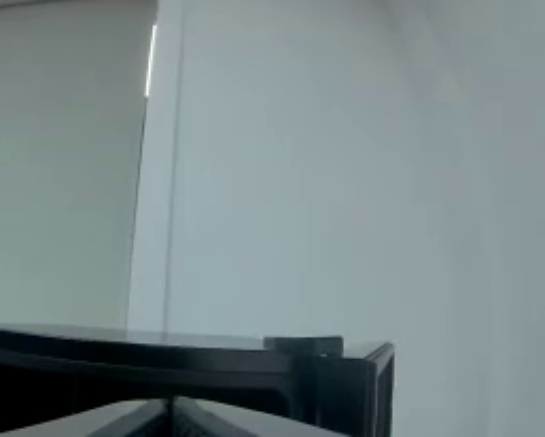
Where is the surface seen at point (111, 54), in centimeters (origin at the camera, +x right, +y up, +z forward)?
(-66.2, 74.7, 120.0)

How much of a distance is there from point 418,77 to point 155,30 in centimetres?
105.8

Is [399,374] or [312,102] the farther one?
[312,102]

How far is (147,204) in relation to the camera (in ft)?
2.732

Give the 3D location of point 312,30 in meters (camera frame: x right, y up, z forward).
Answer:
(0.193, 0.746, 1.235)

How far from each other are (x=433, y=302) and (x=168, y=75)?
1130mm

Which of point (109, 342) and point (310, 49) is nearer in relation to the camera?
point (109, 342)

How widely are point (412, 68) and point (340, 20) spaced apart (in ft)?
1.182

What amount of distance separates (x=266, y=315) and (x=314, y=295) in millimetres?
152

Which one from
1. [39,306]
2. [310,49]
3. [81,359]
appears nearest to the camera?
[81,359]

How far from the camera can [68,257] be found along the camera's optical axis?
3.097 feet

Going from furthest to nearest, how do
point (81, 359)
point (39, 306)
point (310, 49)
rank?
point (310, 49)
point (39, 306)
point (81, 359)

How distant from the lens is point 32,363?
0.718ft

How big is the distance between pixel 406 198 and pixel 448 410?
2.279 feet

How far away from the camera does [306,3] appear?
1289mm

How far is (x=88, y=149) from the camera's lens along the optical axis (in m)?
1.061

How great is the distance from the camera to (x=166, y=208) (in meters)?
0.846

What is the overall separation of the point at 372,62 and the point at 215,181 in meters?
0.854

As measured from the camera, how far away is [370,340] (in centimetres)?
91.9

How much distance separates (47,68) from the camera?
3.595 feet

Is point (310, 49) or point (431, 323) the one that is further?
point (310, 49)

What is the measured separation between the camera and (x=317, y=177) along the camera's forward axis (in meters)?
1.021

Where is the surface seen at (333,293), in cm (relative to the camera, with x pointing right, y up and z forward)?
(18.0, -21.1, 92.7)
